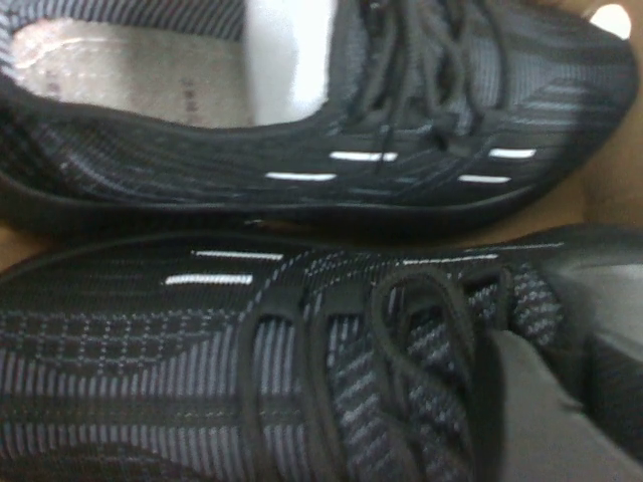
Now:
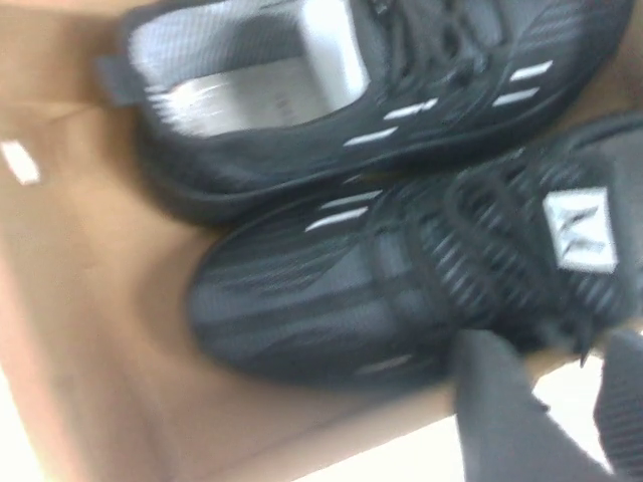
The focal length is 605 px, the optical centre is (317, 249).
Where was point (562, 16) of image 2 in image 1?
[559, 100]
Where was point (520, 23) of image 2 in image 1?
[520, 90]
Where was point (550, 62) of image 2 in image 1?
[532, 150]
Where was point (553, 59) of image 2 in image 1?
[537, 148]
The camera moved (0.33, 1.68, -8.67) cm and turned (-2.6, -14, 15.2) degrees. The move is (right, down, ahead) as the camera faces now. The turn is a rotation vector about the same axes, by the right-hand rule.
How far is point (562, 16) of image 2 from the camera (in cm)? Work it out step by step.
Match in image 1: (559, 100)
Lens distortion: small
Corrected for the turn = (559, 100) rotated by (2.6, 14, -15.2) degrees = (695, -40)
Shift in x = 695 - 562 = 133 px
Pixels from centre = 695 - 317 = 378 px
Depth = (focal length * move right - pixels from centre * move ahead) / shift = (605 * 0.33 - 378 * (-8.67)) / 133 = (199.65 - (-3277.26)) / 133 = 3476.91 / 133 = 26.1 cm
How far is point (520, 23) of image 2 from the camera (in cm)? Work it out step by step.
Match in image 1: (520, 90)
Lens distortion: small
Corrected for the turn = (520, 90) rotated by (2.6, 14, -15.2) degrees = (644, -35)
Shift in x = 644 - 520 = 124 px
Pixels from centre = 644 - 317 = 327 px
Depth = (focal length * move right - pixels from centre * move ahead) / shift = (605 * 0.33 - 327 * (-8.67)) / 124 = (199.65 - (-2835.09)) / 124 = 3034.74 / 124 = 24.5 cm
